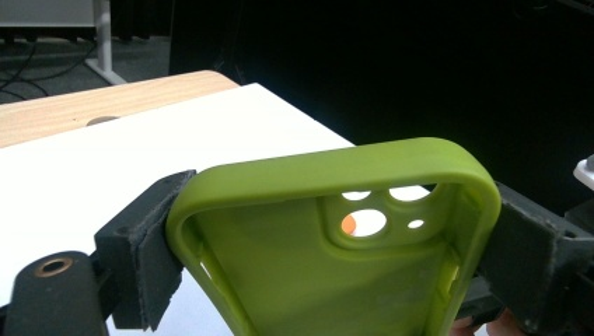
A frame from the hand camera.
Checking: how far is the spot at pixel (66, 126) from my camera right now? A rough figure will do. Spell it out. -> thirty-four centimetres
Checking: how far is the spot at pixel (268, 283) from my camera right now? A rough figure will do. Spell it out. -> ten centimetres
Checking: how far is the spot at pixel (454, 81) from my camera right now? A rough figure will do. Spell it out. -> seventy-seven centimetres
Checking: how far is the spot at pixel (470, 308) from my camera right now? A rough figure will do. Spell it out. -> fifteen centimetres
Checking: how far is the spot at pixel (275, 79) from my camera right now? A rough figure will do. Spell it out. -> one hundred thirty-three centimetres
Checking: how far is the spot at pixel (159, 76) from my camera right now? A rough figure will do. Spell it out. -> one hundred eighty-two centimetres
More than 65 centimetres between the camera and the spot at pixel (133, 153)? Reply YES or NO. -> NO
